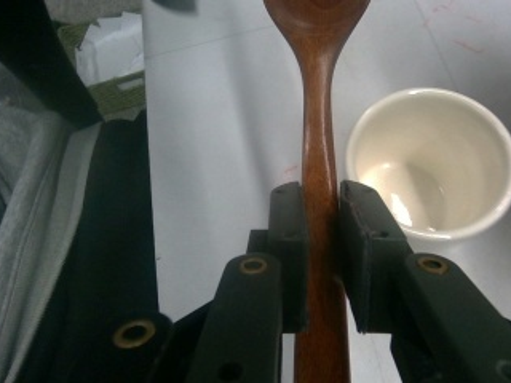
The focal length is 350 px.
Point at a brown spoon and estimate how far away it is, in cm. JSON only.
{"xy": [315, 23], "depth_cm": 9.8}
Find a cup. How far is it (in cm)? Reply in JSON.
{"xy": [433, 153], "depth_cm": 16.9}
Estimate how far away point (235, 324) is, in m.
0.055
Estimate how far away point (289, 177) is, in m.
0.209
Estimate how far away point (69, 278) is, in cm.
27.0
